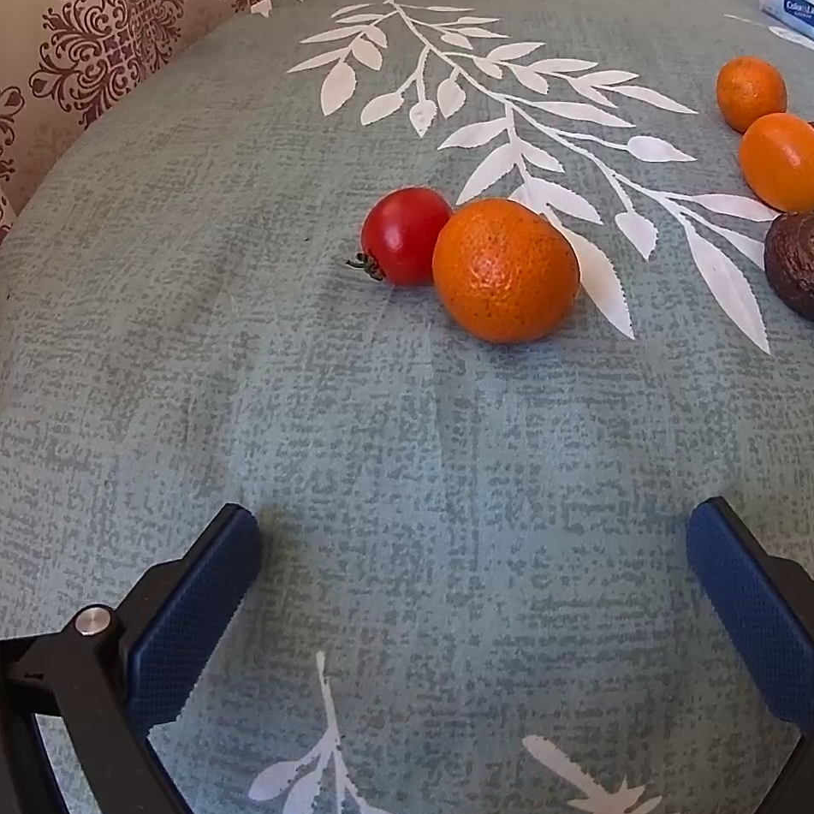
Operator: Between the tomato at 400,230 and the orange at 504,272, how far is it in metres?
Robot: 0.036 m.
Operator: Grasp planning: width of the orange at 504,272 in metres?
Robot: 0.037 m.
